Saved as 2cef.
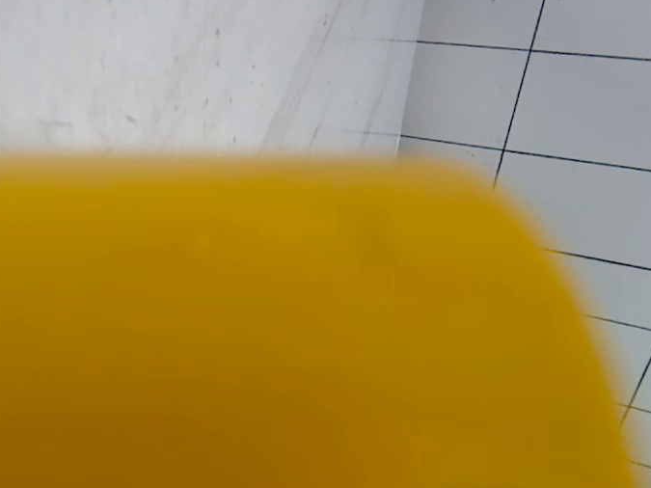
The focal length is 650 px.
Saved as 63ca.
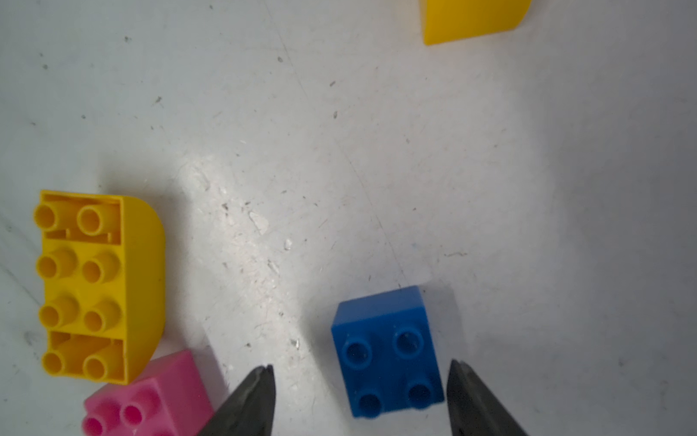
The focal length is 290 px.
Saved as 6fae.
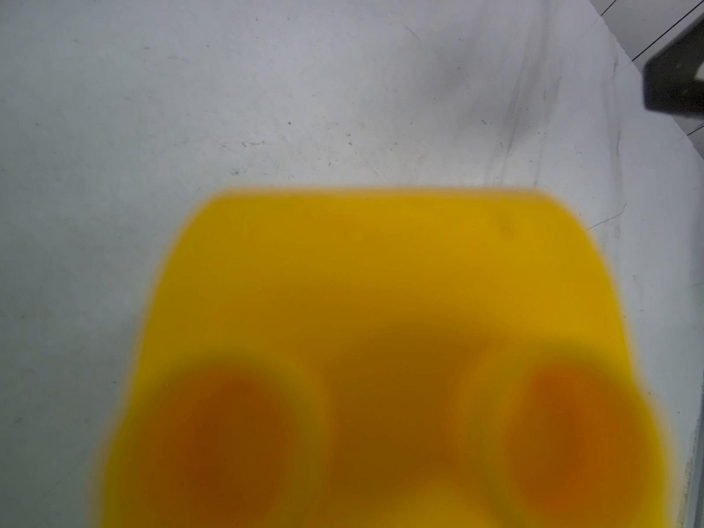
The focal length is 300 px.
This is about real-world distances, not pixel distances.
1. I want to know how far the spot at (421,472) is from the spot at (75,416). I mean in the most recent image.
I get 11.0 centimetres.
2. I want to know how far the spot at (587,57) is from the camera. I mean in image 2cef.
It's about 65.9 centimetres away.
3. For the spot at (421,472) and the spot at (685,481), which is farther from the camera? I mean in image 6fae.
It would be the spot at (685,481).
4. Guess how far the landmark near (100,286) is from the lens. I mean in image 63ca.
I'd say 10.3 centimetres.
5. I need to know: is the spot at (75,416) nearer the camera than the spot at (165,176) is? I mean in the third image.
Yes
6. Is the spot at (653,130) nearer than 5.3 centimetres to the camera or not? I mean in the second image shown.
No
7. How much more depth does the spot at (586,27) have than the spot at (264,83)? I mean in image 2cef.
Roughly 45.4 centimetres farther from the camera.
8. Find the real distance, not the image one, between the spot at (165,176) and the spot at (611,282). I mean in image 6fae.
Best guess: 29.7 centimetres.
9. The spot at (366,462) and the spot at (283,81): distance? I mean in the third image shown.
Somewhere around 17.3 centimetres.
